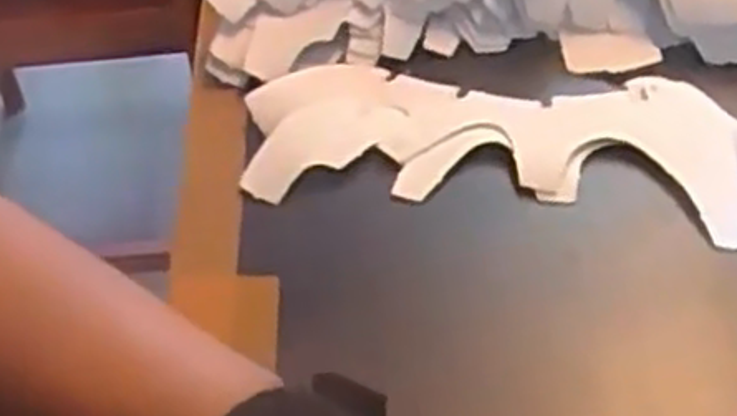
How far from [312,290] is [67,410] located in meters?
0.184

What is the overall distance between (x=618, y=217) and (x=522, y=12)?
0.417ft

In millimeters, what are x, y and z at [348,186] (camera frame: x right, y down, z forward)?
(-9, -9, 478)

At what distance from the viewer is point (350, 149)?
48.5cm

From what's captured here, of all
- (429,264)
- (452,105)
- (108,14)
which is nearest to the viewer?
(429,264)

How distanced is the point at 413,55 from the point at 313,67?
0.048m

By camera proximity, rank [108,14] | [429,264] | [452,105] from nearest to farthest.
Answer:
[429,264], [452,105], [108,14]

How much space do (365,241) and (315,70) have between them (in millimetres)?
106

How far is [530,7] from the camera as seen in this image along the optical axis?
20.80 inches

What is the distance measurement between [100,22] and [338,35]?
67.0 cm

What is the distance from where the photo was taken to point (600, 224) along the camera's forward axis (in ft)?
1.477

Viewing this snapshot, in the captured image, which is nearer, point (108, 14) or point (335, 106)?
point (335, 106)

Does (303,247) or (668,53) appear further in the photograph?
(668,53)

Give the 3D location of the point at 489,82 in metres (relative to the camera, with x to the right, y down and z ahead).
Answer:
(0.056, -0.058, 0.517)

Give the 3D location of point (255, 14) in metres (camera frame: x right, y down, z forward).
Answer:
(-0.054, -0.093, 0.535)

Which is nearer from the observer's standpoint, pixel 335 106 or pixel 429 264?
pixel 429 264

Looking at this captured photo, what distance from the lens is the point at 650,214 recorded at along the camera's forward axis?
449 millimetres

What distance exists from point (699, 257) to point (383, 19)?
193mm

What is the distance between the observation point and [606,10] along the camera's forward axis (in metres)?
0.527

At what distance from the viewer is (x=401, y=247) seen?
1.497 ft

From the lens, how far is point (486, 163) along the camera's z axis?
47.9 cm

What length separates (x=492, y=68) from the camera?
531mm

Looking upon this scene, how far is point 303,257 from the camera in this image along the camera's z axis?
0.459 metres
